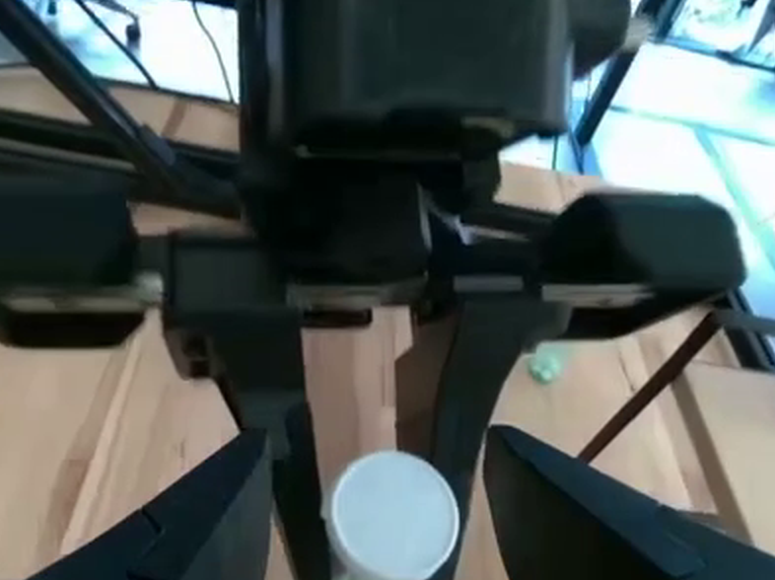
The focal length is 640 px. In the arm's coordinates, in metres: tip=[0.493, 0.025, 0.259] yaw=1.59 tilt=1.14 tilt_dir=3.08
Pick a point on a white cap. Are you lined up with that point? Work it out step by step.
White cap: at (391, 515)
Going straight down, the gripper lands at: (377, 481)
Offset right in the image ≈ 0.003 m
Offset up in the image ≈ -0.005 m
Image right, in the arm's axes = (cos(yaw), sin(yaw)) = (cos(1.59), sin(1.59)) = (-0.019, 1.000)
Image up, in the arm's axes = (-sin(yaw), cos(yaw)) = (-1.000, -0.019)
Move = offset right × image right + offset up × image up = 0.003 × (-0.019, 1.000) + (-0.005) × (-1.000, -0.019) = (0.005, 0.003) m
Target = tip + move = (0.493, 0.025) + (0.005, 0.003) = (0.498, 0.028) m
Distance to move = √(0.005² + 0.003²) = 0.006 m
Lined up (within 0.02 m)? 0.006 < 0.02, so yes
